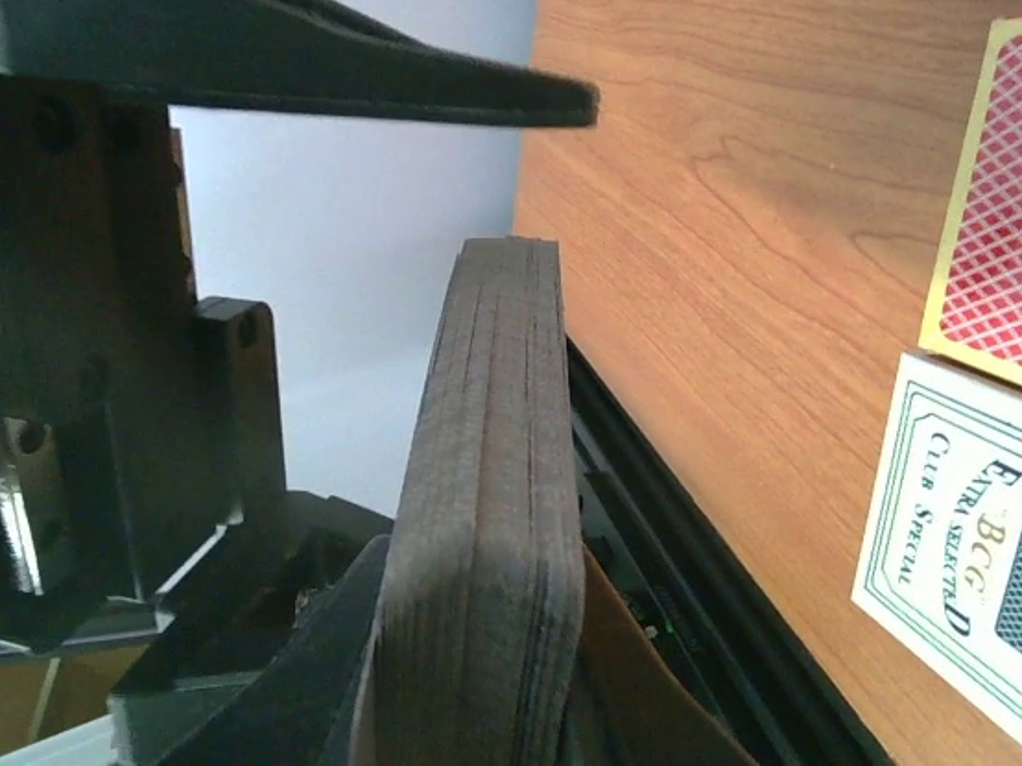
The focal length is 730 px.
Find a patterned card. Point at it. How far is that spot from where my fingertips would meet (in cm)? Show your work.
Where the fingertips would meet: pixel (480, 578), depth ~ 9.5 cm
Patterned card: pixel (995, 303), depth ~ 13.5 cm
Ahead = object depth - fingertip depth = 13.5 - 9.5 = 4.0 cm
Right of the fingertips ~ 9.8 cm
Down from the fingertips ~ -3.7 cm
Distance = sqrt(ahead**2 + right**2 + down**2) = sqrt(4.0**2 + 9.8**2 + (-3.7)**2) = 11.2 cm
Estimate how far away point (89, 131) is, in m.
0.11
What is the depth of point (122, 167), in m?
0.13
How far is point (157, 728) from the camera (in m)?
0.12
